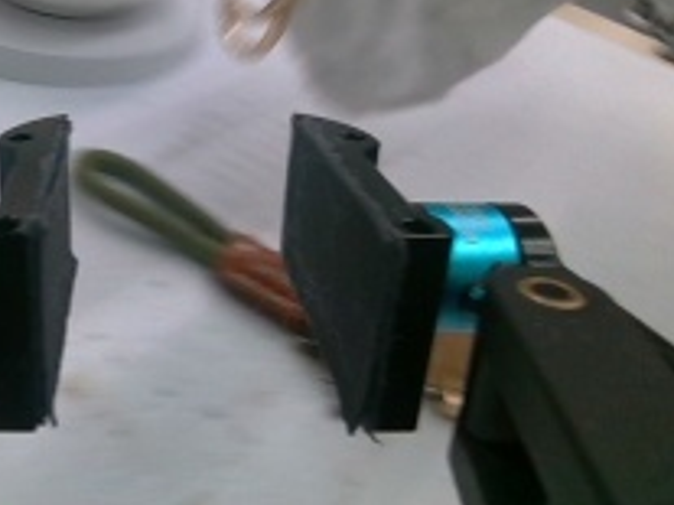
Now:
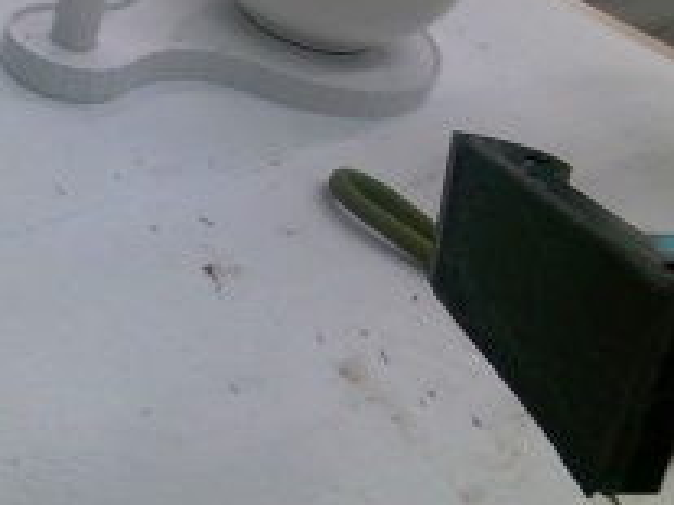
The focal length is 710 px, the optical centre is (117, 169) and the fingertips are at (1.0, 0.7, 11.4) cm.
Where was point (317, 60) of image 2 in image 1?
[69, 29]
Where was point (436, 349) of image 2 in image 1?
[175, 341]
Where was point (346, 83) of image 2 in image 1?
[97, 51]
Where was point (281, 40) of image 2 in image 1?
[32, 13]
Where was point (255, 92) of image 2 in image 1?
[2, 76]
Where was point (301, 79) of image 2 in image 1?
[46, 55]
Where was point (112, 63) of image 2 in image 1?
out of view
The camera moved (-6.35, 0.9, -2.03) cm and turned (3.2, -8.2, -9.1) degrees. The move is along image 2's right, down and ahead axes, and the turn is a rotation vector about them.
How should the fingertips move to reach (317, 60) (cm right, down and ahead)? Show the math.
Match in image 1: (69, 29)
Lens distortion: small
With the camera's turn undone = (69, 29) rotated by (-3.2, 8.2, 9.1) degrees = (190, 72)
Parallax in x = 190 - 317 = -127 px
Pixels from centre = 190 - 117 = 73 px
Depth = (focal length × move right - pixels from centre × move ahead) / parallax = (710 × (-6.35) - 73 × (-2.03)) / (-127) = (-4508.5 - (-148.19)) / (-127) = -4360.31 / (-127) = 34.3 cm
Right of the camera = (x - centre x) × depth / focal length = (317 - 117) × 34.3 / 710 = 9.7 cm
Down from the camera = (y - centre y) × depth / focal length = (60 - 169) × 34.3 / 710 = -5.3 cm
From the fingertips = (right, down, depth) - fingertips = (9.7, -5.3, 34.3) - (1.0, 0.7, 11.4) = (8.7, -6.0, 22.9) cm
Between the fingers? no
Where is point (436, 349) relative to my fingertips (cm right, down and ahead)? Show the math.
Match in image 1: (175, 341)
Lens distortion: small
With the camera's turn undone = (175, 341) rotated by (-3.2, 8.2, 9.1) degrees = (248, 403)
Parallax in x = 248 - 436 = -188 px
Pixels from centre = 248 - 117 = 131 px
Depth = (focal length × move right - pixels from centre × move ahead) / parallax = (710 × (-6.35) - 131 × (-2.03)) / (-188) = (-4508.5 - (-265.93)) / (-188) = -4242.57 / (-188) = 22.6 cm
Right of the camera = (x - centre x) × depth / focal length = (436 - 117) × 22.6 / 710 = 10.2 cm
Down from the camera = (y - centre y) × depth / focal length = (349 - 169) × 22.6 / 710 = 5.7 cm
From the fingertips = (right, down, depth) - fingertips = (10.2, 5.7, 22.6) - (1.0, 0.7, 11.4) = (9.2, 5.0, 11.2) cm
Between the fingers? no
